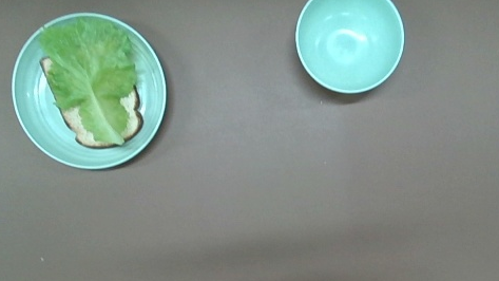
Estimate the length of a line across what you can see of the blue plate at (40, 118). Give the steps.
Real span ≈ 20.5 cm
Opposite edges: (12, 90), (166, 90)
Span in pixels = 166 - 12 = 154 px
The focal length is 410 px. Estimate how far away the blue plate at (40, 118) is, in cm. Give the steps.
Depth = focal length · real span / span in pixels = 410 · 20.5 / 154 = 54.6 cm
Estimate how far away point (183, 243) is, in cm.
57.2
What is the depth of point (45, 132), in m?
0.545
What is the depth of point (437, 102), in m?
0.563
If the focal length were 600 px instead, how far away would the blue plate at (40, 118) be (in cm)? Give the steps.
Depth = focal length · real span / span in pixels = 600 · 20.5 / 154 = 79.9 cm
